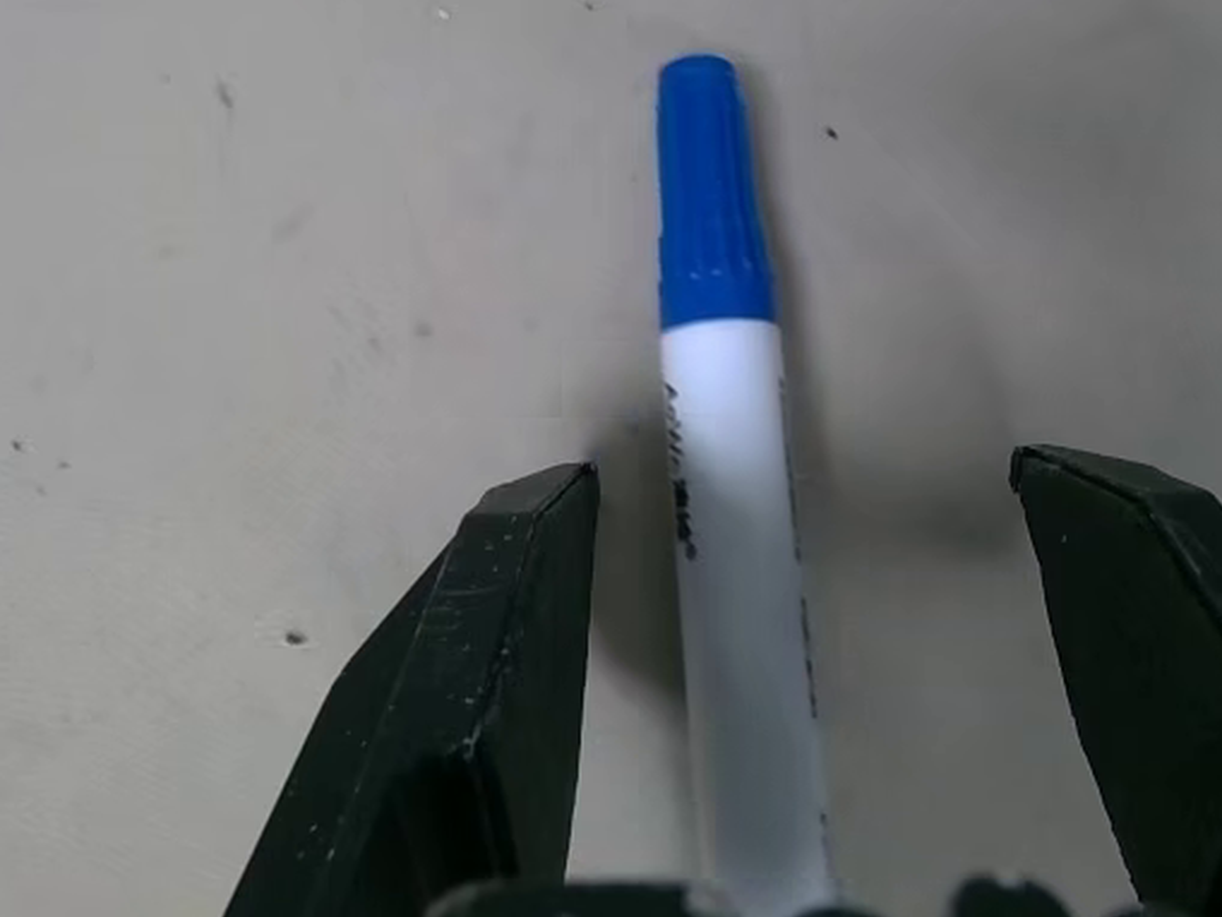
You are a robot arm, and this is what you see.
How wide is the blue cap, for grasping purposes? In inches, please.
0.4 inches
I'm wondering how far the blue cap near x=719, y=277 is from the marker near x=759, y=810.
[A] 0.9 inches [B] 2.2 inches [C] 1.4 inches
[B] 2.2 inches
